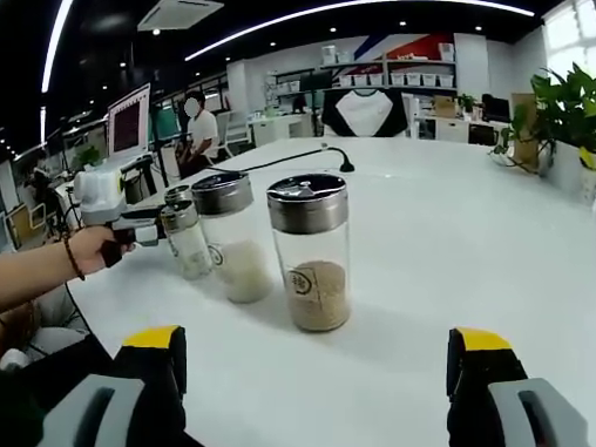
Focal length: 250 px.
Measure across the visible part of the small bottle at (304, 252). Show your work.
True size ≈ 4.8 cm
Edge pixels: (278, 253), (347, 251)
Size in pixels = √((347 − 278)² + (253 − 251)²) = 69 px
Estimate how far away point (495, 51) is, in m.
3.043
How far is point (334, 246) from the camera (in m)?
0.164
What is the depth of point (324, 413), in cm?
12.8
